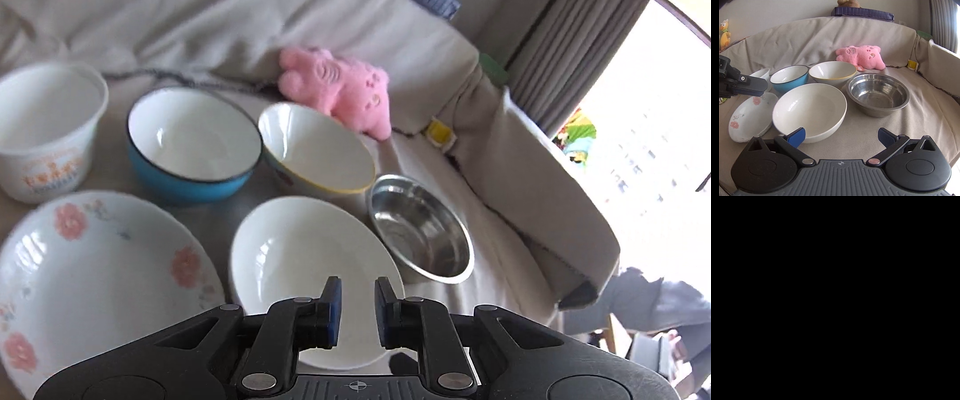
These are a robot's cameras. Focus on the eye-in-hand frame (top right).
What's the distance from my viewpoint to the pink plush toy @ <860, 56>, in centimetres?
49.0 cm

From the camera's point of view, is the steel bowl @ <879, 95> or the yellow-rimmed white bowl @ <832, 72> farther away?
the yellow-rimmed white bowl

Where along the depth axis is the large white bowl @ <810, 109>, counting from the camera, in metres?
0.269 m

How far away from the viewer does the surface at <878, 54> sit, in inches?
19.4 in

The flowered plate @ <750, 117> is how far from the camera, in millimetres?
261 mm

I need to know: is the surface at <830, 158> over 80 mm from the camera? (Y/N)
Y

